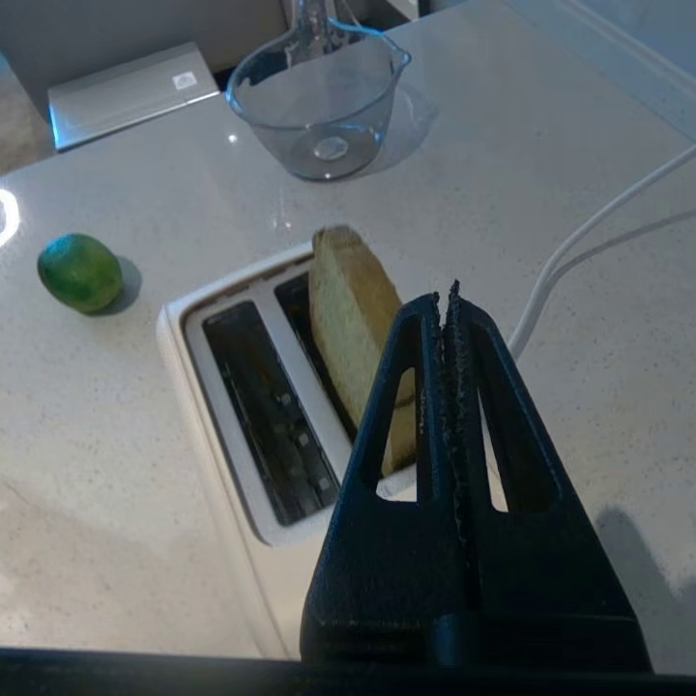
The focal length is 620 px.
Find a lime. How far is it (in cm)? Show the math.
Pixel: (79, 271)
Edges: (51, 242), (114, 305)
Size in pixels = sqrt((114 - 51)^2 + (305 - 242)^2) = 89 px
Physical size ≈ 7.5 cm
Distance = focal length * physical size / size in pixels = 620 * 7.5 / 89 = 52.2 cm
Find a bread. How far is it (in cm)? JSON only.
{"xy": [353, 324], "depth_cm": 25.1}
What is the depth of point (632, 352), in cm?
47.3
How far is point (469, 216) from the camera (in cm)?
57.9
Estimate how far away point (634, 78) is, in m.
0.630
